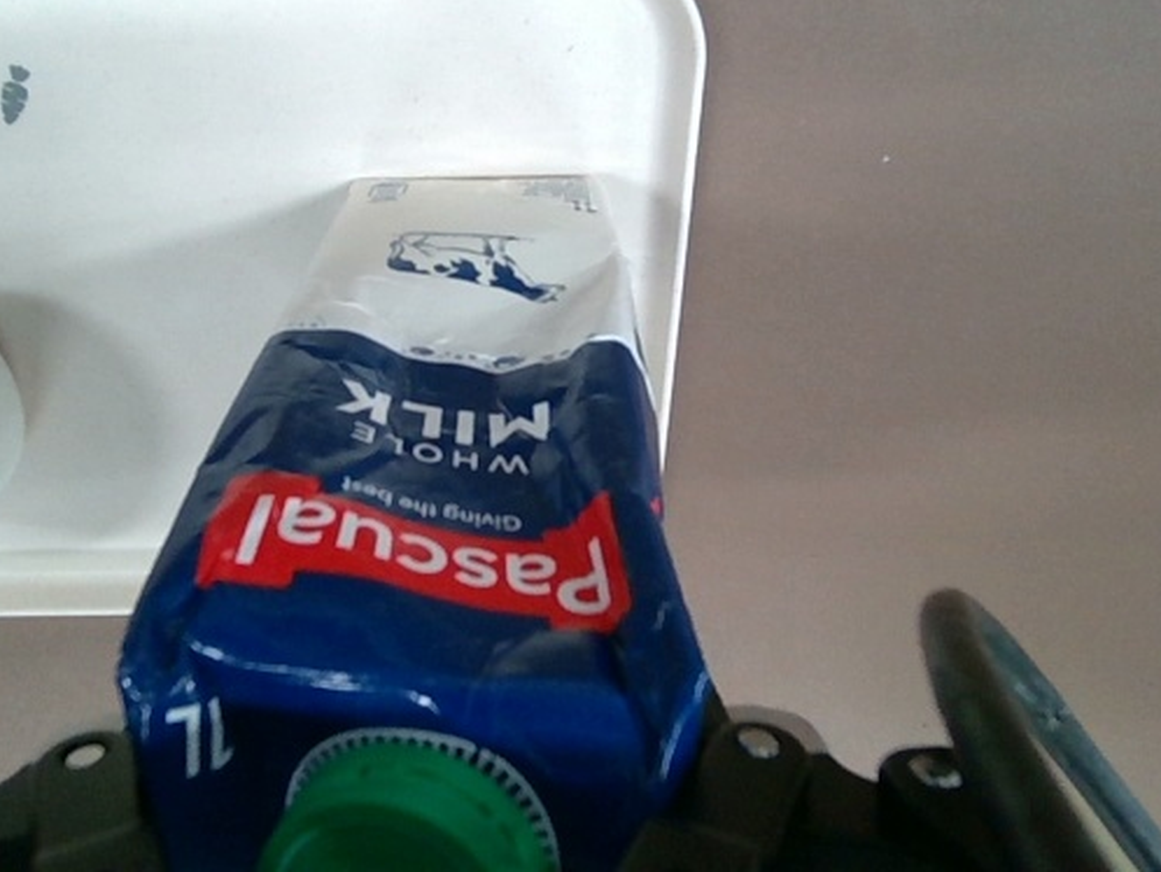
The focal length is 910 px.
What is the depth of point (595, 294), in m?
0.19
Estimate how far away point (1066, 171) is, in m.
0.28
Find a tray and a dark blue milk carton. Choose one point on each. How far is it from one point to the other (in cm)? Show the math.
Tray: at (94, 136), depth ≈ 25.7 cm
Dark blue milk carton: at (411, 649), depth ≈ 10.3 cm
Gap across the image ≈ 13.9 cm
Depth gap = 25.7 − 10.3 = 15.4 cm
Distance = √(gap across the image² + depth gap²) = √(13.9² + 15.4²) = 20.7 cm
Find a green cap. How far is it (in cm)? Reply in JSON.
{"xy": [385, 807], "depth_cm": 9.3}
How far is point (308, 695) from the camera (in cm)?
9.9
